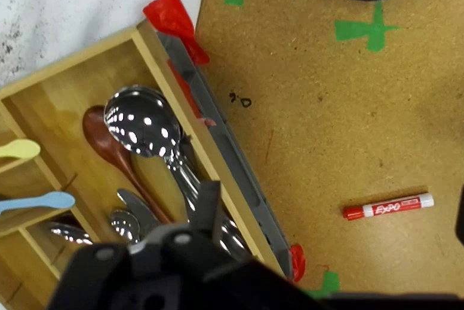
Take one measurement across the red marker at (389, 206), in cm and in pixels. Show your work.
True size ≈ 12.3 cm
Edge pixels: (342, 214), (433, 199)
Apparent size = √((433 - 342)² + (214 - 199)²) = 92 px
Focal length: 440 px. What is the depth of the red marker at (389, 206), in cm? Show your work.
Depth = focal length × true size / apparent size = 440 × 12.3 / 92 = 58.8 cm
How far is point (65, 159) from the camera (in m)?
0.439
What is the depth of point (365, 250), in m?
0.644
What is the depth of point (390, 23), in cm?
50.5
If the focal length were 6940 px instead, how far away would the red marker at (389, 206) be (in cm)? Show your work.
Depth = focal length × true size / apparent size = 6940 × 12.3 / 92 = 927.8 cm
